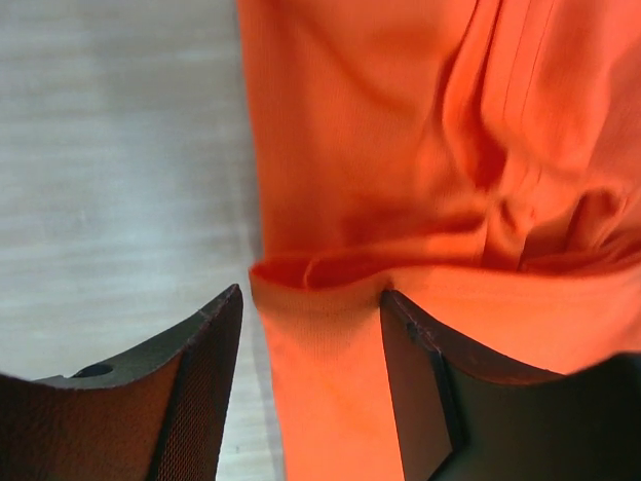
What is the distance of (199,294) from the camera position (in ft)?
0.565

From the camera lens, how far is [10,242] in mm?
154

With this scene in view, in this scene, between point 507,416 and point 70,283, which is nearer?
point 507,416

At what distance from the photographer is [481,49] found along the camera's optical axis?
12.3 centimetres

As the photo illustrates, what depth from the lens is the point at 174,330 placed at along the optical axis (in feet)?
0.324

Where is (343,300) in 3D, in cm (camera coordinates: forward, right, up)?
(14.5, 0.8, -2.2)

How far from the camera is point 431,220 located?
0.148 meters

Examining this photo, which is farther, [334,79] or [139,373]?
[334,79]

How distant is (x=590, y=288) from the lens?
0.518ft

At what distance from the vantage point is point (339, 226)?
5.89 inches

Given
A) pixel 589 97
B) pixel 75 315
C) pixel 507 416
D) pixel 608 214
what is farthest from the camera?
pixel 75 315

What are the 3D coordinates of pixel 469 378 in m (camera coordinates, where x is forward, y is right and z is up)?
(0.064, 0.024, -0.022)

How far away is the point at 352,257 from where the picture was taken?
147 mm

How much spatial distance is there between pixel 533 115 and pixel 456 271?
0.057m

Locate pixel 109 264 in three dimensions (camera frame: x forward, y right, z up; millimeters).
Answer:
(162, -85, -10)

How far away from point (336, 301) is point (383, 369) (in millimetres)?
46

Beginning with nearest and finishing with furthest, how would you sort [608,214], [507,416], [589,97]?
1. [507,416]
2. [589,97]
3. [608,214]

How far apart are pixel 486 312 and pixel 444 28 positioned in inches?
4.12

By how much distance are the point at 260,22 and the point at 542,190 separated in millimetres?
108

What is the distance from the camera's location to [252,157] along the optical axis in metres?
0.148

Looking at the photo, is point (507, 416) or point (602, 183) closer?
point (507, 416)

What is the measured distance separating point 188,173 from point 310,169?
0.045 meters

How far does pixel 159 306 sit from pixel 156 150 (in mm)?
68
